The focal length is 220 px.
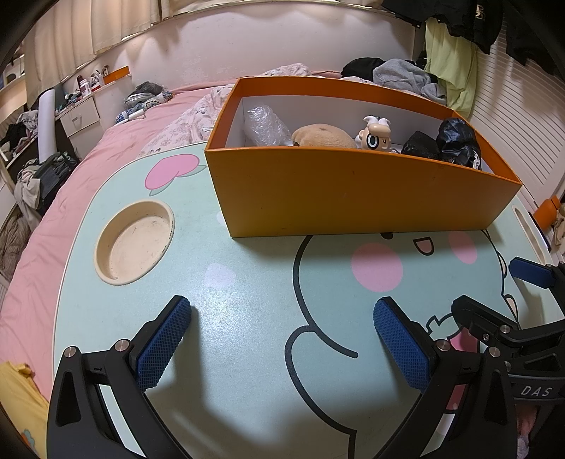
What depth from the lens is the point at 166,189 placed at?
0.582ft

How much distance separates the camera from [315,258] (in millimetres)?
135

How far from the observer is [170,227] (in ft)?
0.498

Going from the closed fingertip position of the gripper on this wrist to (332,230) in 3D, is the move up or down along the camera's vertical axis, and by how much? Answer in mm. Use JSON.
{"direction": "up", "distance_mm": 39}

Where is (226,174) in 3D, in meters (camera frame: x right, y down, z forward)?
(-0.026, -0.029, 0.098)

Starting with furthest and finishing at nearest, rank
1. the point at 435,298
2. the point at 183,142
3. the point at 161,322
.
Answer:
the point at 183,142
the point at 435,298
the point at 161,322

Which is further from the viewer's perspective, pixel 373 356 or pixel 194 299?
pixel 194 299

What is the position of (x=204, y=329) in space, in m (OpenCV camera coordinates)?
(-0.043, 0.052, 0.110)

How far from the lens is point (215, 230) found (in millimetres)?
150

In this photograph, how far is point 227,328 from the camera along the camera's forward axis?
11.0 centimetres

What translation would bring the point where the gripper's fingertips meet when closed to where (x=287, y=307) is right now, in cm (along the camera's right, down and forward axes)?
(0.4, 0.5, -1.3)

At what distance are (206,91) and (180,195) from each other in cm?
121.2

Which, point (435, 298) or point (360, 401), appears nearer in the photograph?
point (360, 401)

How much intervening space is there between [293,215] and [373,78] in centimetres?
120.4

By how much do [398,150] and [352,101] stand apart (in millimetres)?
74

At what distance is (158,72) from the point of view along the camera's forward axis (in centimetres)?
93.2

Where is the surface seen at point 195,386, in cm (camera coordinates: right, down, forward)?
(-4.6, 8.0, 8.9)

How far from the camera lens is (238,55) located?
937 millimetres

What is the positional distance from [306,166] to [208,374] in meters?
0.116

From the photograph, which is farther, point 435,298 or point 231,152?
point 435,298

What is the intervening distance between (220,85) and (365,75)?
2.767 feet

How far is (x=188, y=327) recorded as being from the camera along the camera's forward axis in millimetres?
110

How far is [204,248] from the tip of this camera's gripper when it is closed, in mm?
60

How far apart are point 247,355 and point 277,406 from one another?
32mm

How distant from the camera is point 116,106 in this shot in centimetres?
85.8

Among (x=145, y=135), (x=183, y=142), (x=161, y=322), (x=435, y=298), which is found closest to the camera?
(x=161, y=322)

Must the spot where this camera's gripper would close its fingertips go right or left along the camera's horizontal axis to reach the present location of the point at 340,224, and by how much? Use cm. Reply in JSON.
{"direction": "right", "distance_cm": 3.8}
